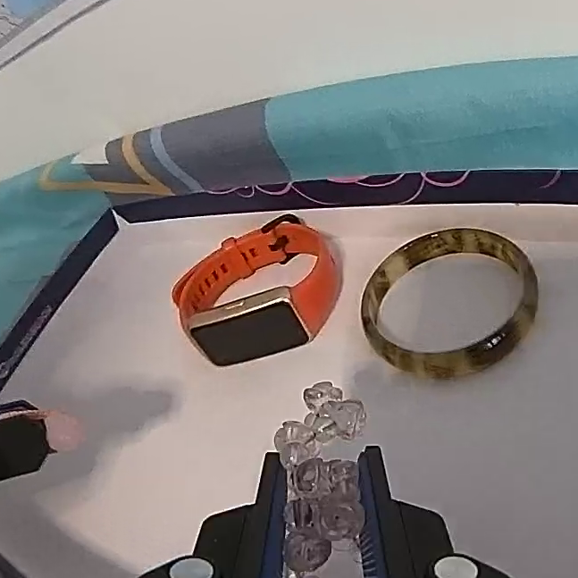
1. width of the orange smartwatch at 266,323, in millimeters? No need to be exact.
63 mm
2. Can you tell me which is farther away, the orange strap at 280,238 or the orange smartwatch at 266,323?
the orange strap
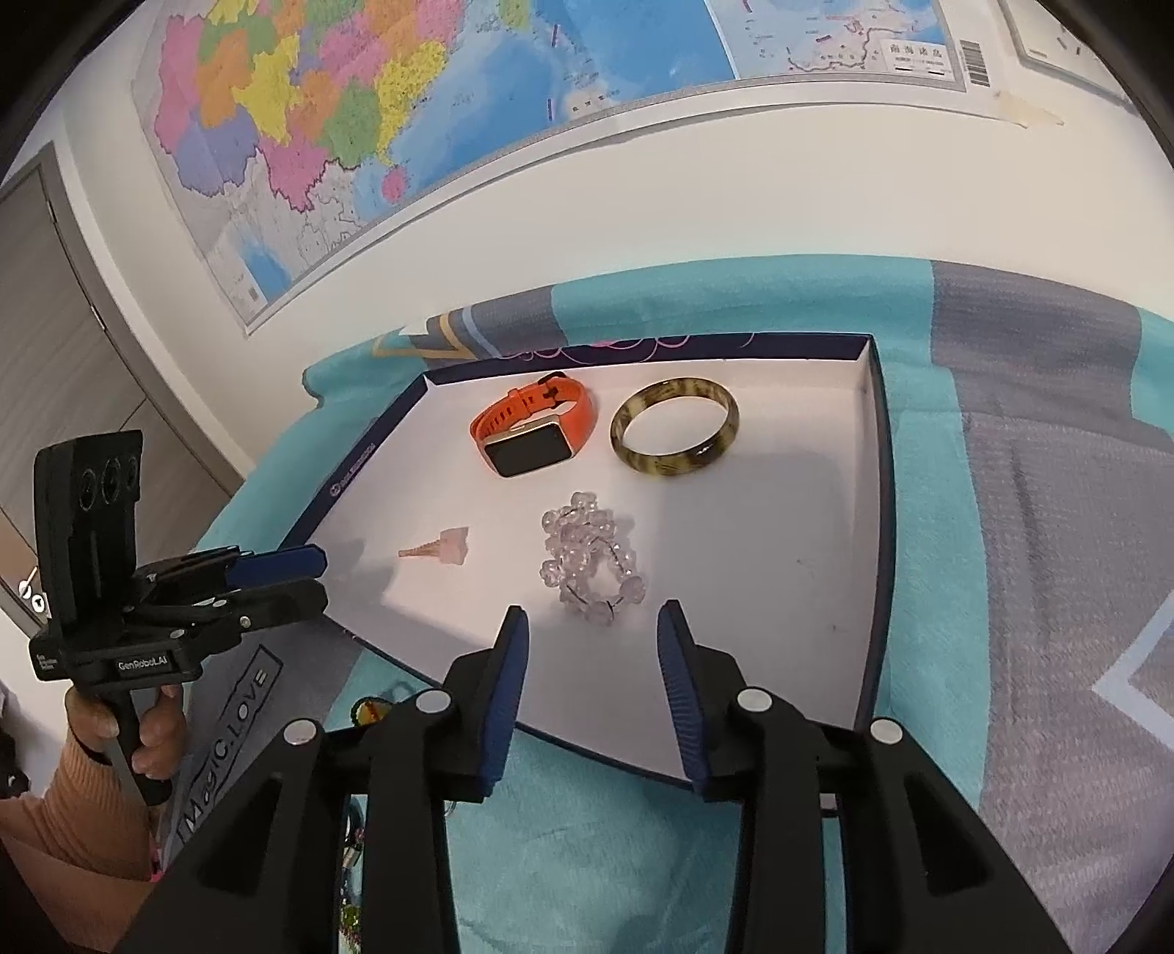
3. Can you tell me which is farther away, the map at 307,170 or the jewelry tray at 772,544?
the map
